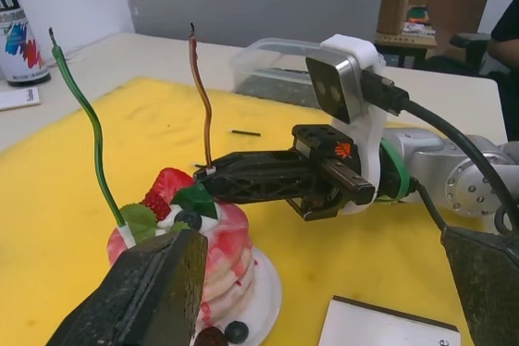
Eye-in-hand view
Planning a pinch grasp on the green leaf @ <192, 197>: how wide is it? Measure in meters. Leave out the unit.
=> 0.021
